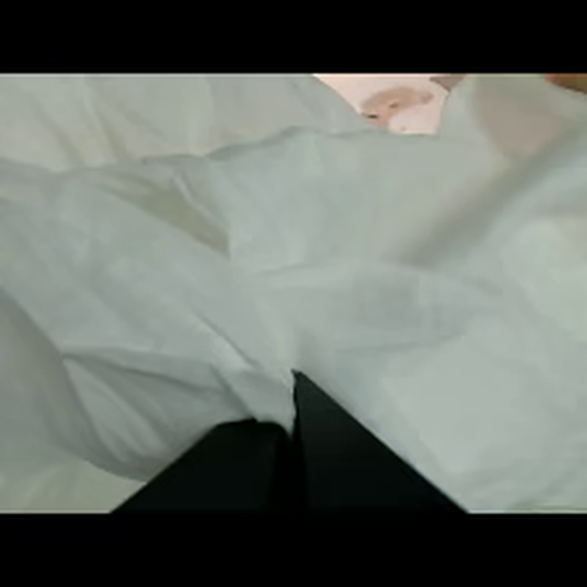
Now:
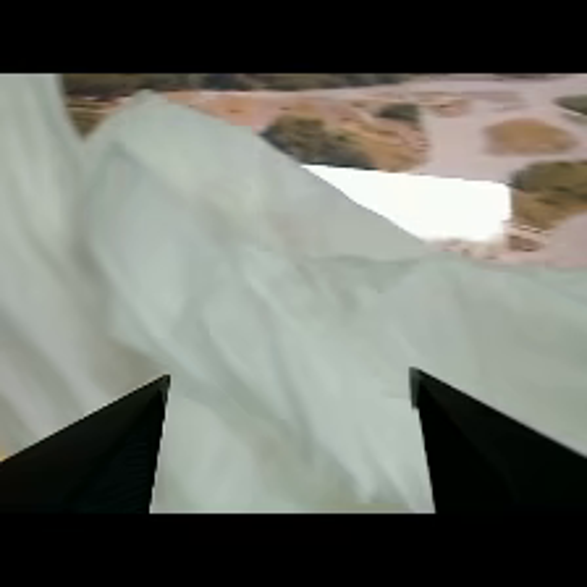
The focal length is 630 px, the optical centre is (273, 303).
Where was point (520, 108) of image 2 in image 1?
out of view
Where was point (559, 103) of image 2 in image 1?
out of view
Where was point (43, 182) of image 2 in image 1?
out of view
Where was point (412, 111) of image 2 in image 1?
out of view
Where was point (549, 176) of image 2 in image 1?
out of view
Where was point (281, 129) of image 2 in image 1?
out of view
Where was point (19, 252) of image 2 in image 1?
out of view
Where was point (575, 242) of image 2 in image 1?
out of view
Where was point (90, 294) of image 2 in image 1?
out of view
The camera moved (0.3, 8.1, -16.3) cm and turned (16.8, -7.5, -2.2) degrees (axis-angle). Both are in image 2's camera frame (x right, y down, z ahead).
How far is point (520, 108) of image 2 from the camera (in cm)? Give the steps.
Match in image 1: out of view, so can't triangulate
Depth by eye ≈ 53.9 cm
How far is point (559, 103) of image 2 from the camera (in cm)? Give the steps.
Match in image 1: out of view, so can't triangulate
Depth by eye ≈ 54.6 cm
